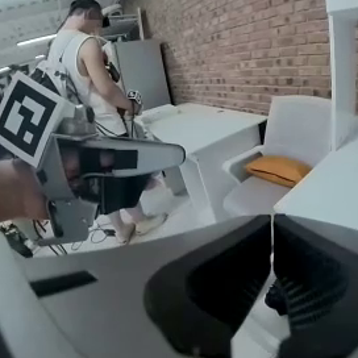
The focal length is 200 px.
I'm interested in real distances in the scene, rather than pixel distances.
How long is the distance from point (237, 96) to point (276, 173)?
0.708 metres

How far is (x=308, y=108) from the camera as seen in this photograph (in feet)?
2.667

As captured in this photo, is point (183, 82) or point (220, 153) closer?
point (220, 153)

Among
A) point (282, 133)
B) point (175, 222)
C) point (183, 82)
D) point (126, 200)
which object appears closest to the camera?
point (126, 200)

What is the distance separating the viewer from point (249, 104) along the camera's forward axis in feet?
4.157

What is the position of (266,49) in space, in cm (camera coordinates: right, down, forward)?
(45.4, -74.3, 91.3)

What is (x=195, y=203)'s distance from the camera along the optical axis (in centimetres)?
150.3

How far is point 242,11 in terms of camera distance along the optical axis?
3.015 ft

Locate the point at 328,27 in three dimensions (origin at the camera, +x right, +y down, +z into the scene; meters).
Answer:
(0.610, -0.666, 0.533)

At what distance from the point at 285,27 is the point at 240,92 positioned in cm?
59.8

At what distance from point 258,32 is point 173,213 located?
1.544 metres

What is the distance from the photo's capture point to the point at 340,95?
0.477 m

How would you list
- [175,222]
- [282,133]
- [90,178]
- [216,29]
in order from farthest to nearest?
1. [175,222]
2. [216,29]
3. [282,133]
4. [90,178]

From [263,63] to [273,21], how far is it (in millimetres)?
265

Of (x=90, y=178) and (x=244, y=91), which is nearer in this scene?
(x=90, y=178)

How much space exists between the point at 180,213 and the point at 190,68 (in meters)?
1.317

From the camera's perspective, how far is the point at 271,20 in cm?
78.0

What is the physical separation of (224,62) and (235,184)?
90.0 centimetres

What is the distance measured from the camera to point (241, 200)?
102.6 cm

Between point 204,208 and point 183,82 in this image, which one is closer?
point 204,208

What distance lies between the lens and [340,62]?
420 millimetres

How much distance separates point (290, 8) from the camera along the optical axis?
64.6cm

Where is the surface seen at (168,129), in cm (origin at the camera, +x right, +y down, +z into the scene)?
(-8.7, -33.3, 142.6)
